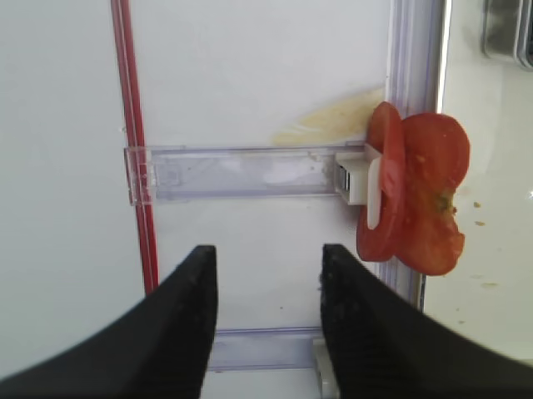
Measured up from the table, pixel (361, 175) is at 4.2 cm.
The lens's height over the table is 26.1 cm.
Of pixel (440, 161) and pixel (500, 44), pixel (440, 161) is higher.
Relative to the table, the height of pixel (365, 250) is 4.1 cm.
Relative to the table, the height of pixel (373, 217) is 5.0 cm.
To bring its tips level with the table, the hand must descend 15.3 cm.
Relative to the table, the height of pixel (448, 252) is 6.2 cm.
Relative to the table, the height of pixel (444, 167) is 5.9 cm.
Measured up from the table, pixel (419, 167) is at 4.9 cm.
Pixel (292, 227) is 0.0 cm above the table.
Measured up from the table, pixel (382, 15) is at 0.0 cm.
